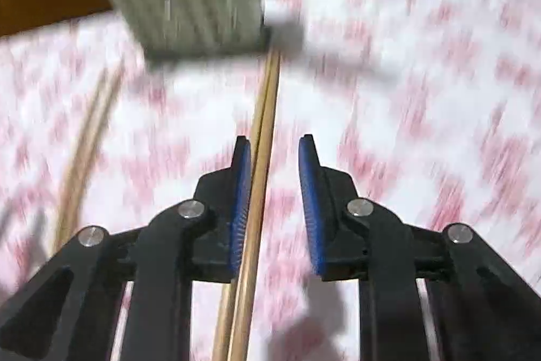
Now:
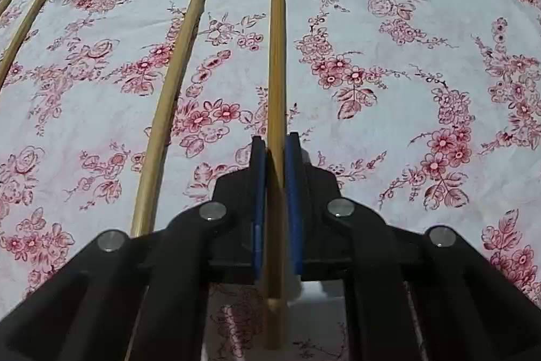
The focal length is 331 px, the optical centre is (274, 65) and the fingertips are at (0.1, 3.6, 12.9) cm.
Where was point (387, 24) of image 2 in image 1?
[405, 120]
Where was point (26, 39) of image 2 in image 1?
[106, 129]
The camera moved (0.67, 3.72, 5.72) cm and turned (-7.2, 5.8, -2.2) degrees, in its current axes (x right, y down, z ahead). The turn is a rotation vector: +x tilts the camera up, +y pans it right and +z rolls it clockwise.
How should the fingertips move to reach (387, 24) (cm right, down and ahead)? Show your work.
In image 1: (405, 120)
Lens distortion: too large to triangulate
Depth ≈ 17.7 cm
Right of the camera ≈ 6.4 cm
Down from the camera ≈ -2.3 cm
From the fingertips = (right, down, depth) - fingertips = (6.4, -2.3, 17.7) - (0.1, 3.6, 12.9) = (6.3, -5.9, 4.8) cm
Between the fingers? no
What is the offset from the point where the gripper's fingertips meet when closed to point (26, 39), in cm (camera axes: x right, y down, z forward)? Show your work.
In image 1: (106, 129)
Lens distortion: too large to triangulate
Depth ≈ 20.1 cm
Right of the camera ≈ -19.0 cm
Down from the camera ≈ -2.0 cm
From the fingertips = (right, down, depth) - fingertips = (-19.0, -2.0, 20.1) - (0.1, 3.6, 12.9) = (-19.1, -5.6, 7.2) cm
Between the fingers? no
